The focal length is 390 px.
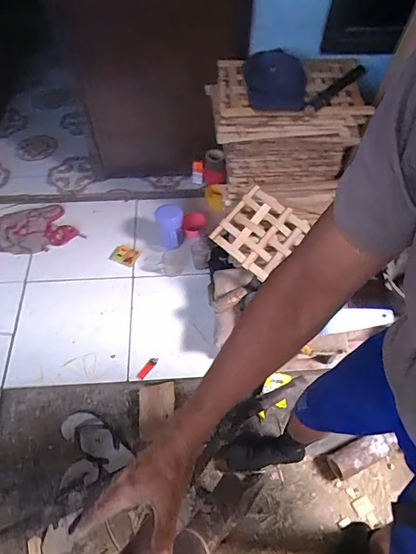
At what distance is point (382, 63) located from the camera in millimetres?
1120

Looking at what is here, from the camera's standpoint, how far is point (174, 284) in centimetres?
141.0

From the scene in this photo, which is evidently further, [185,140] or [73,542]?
[185,140]

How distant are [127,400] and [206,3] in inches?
47.95

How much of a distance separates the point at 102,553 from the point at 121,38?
1401 millimetres

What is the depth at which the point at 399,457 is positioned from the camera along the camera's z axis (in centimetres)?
116.3

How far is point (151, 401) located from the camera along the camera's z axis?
121.1cm

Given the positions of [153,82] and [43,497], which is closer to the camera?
[43,497]

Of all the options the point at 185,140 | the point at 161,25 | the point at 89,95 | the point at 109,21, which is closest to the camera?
the point at 109,21

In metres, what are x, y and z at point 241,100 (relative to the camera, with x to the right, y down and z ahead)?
(0.094, -0.495, 1.087)

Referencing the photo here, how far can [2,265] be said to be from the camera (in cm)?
139.4

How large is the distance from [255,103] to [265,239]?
39.0cm

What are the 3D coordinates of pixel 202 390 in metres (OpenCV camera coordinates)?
(-0.006, 0.135, 0.462)

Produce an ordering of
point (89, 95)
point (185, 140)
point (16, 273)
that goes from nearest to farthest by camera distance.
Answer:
point (89, 95) → point (16, 273) → point (185, 140)

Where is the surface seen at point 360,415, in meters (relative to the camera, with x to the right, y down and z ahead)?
(0.293, 0.267, 0.744)

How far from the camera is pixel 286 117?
1080 mm

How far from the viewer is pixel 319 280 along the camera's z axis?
374 mm

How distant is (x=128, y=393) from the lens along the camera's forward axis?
1242 mm

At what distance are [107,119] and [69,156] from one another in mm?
289

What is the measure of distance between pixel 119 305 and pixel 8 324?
0.37m

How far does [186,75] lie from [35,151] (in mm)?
727

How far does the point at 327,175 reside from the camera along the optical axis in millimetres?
1275

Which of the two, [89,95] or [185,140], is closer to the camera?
[89,95]
